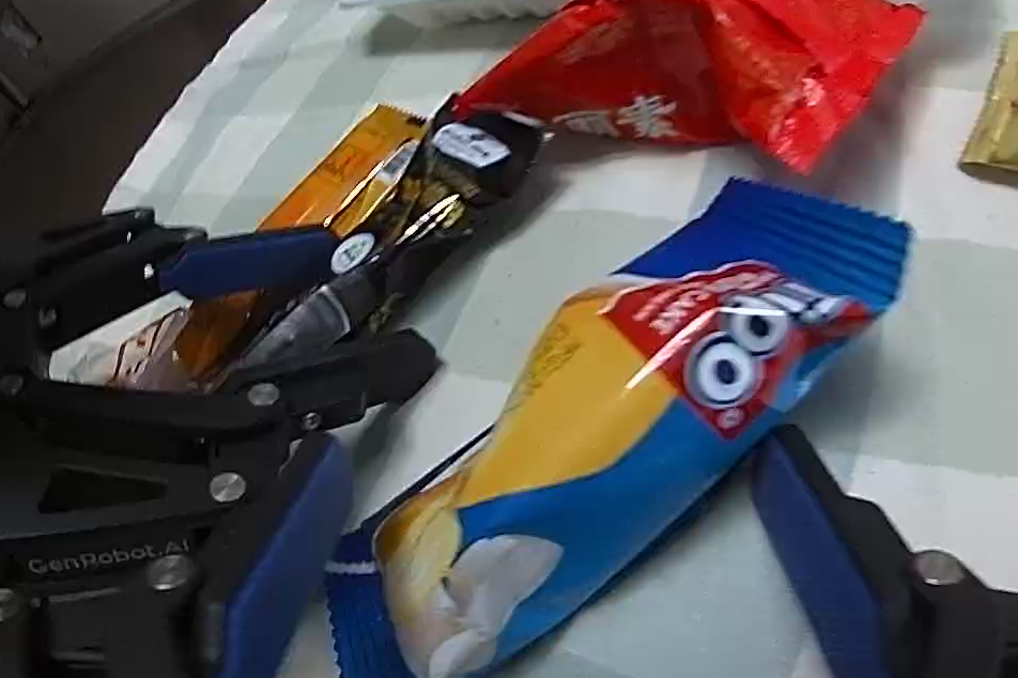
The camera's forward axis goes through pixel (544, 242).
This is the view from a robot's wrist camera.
[request] so where's the blue-yellow packet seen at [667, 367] relative to the camera? x, y, z please, in meters, axes x right, y up, z backward.
[reply] (0.019, -0.016, -0.103)
